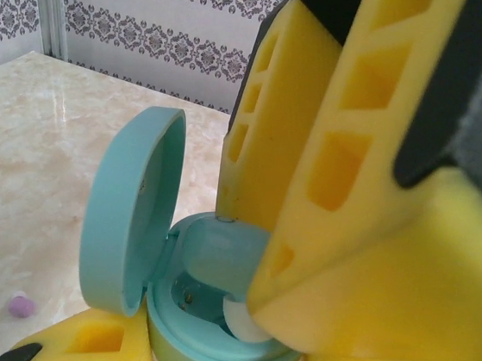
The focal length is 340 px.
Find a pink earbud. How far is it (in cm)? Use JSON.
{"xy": [19, 305], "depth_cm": 30.2}
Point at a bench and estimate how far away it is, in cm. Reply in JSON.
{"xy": [8, 175], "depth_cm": 43.5}
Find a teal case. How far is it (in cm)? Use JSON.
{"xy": [206, 343], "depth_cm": 6.5}
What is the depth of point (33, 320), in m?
0.31
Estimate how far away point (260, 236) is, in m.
0.08
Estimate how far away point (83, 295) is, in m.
0.06
